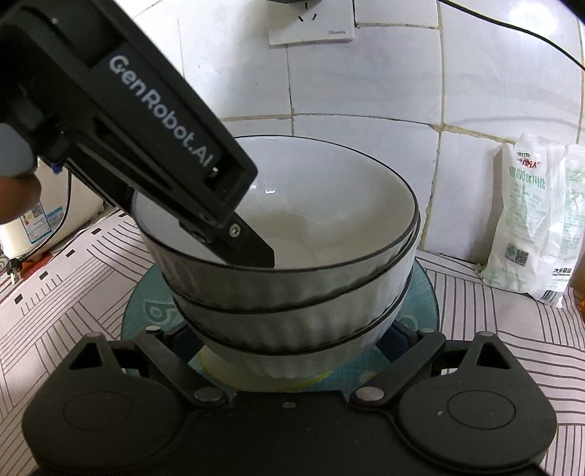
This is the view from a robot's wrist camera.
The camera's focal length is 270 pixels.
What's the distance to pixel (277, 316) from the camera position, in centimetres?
6.8 cm
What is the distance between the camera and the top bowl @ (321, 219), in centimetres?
15.5 cm
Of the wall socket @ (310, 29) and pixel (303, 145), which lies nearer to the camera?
pixel (303, 145)
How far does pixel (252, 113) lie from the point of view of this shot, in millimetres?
286 mm
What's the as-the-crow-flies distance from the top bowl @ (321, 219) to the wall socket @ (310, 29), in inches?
7.9 in
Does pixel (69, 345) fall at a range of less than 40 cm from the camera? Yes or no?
yes
